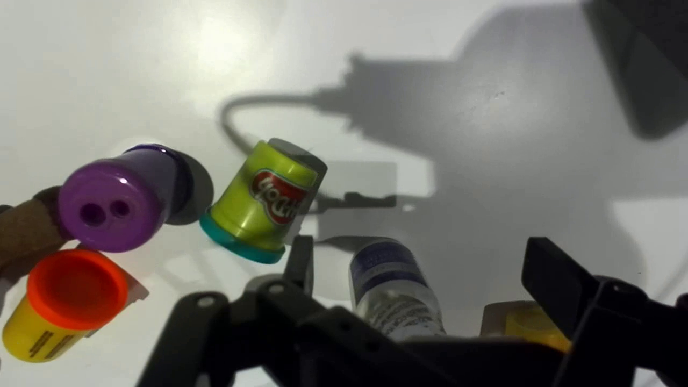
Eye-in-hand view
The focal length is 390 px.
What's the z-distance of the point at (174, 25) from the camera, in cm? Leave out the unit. 21.7
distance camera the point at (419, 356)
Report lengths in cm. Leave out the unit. 8.1
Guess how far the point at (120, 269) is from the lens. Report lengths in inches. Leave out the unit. 10.3
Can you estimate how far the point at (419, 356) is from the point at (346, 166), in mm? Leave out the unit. 175
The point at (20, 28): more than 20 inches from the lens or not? nope
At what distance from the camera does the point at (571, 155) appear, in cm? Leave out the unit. 25.2
